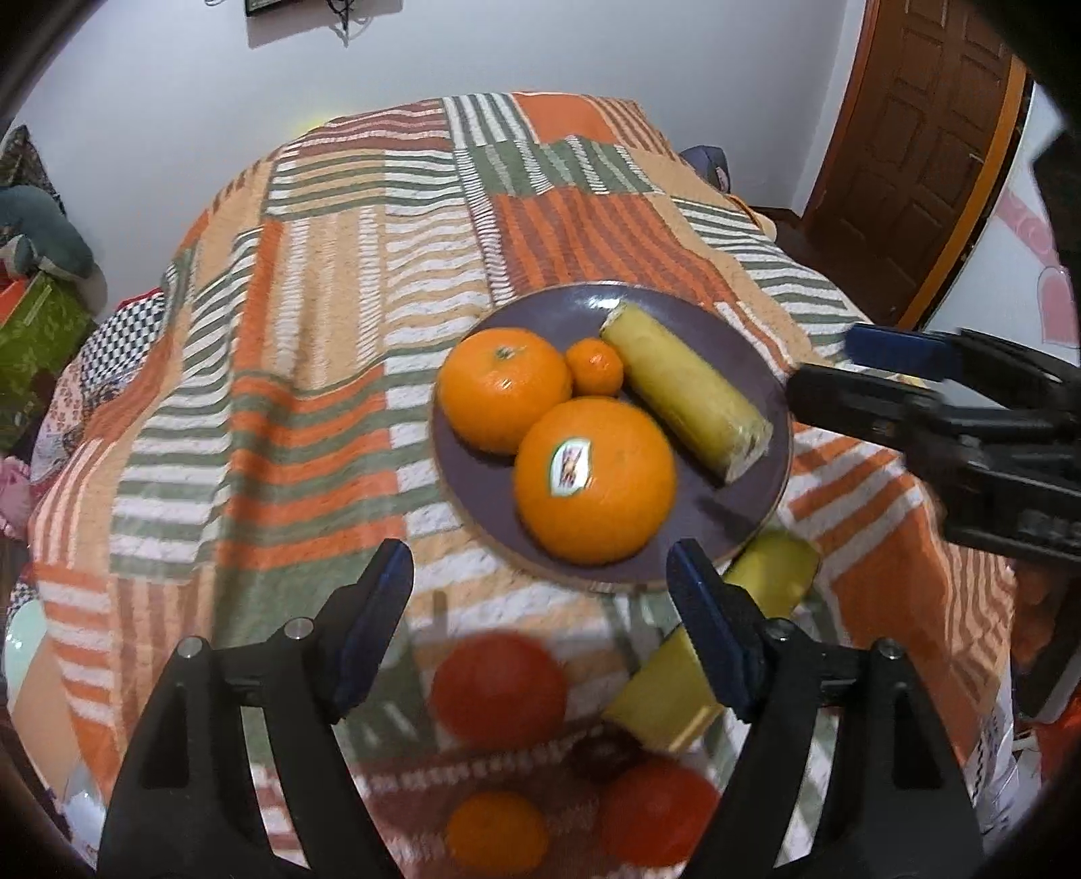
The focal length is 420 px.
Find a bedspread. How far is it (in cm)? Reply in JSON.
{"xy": [234, 443], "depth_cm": 17.7}
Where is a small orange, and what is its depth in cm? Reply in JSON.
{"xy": [500, 379], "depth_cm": 18.2}
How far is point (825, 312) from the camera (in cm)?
29.9
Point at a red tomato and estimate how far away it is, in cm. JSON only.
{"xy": [500, 687], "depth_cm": 11.7}
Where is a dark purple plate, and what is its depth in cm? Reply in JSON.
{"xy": [722, 517], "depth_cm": 18.3}
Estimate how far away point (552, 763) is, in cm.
12.7
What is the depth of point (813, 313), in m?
0.292
